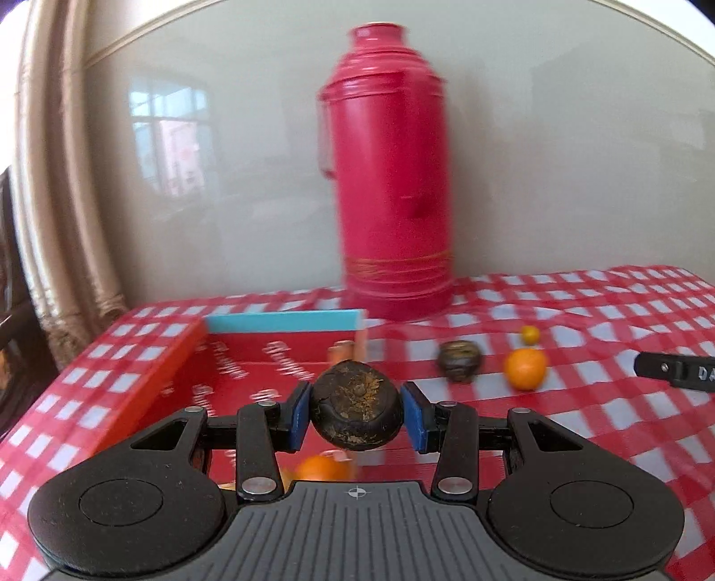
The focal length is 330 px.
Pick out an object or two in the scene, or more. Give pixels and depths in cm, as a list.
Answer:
- open red box (250, 371): 32.4 cm
- checked cloth (581, 425): 21.2 cm
- orange (526, 369): 25.1 cm
- beige wall (224, 179): 48.6 cm
- tall red thermos (389, 170): 32.3 cm
- small yellow fruit (531, 334): 31.5 cm

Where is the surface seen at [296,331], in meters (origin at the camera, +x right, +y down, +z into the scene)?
(-0.058, 0.022, 0.320)

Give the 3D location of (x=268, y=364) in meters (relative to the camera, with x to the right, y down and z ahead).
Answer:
(-0.091, 0.058, 0.334)

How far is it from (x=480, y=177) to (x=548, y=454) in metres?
0.483

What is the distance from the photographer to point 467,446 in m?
0.076

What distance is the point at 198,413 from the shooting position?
91mm

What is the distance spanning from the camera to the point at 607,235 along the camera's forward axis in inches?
18.57

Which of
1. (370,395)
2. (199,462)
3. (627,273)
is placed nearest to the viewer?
(199,462)

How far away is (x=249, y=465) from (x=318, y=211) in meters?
0.473

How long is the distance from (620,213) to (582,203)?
0.097 meters

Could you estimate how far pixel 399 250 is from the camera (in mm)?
362

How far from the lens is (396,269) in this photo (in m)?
0.372

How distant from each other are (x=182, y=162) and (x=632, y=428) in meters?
0.691

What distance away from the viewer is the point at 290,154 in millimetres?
467

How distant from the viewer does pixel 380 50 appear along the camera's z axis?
0.932 ft

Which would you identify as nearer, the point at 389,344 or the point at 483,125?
the point at 389,344

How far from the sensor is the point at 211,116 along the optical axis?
17.39 inches

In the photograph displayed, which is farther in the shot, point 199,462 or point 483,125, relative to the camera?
point 483,125
